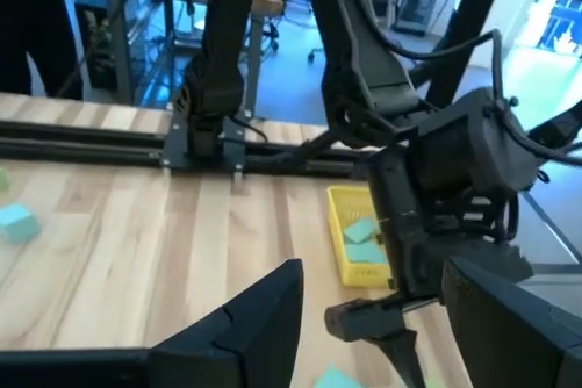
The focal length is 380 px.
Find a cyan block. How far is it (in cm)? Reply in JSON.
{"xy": [15, 222], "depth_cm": 42.2}
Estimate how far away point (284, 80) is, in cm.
304.0
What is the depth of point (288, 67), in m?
3.283
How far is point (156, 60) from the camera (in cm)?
234.3
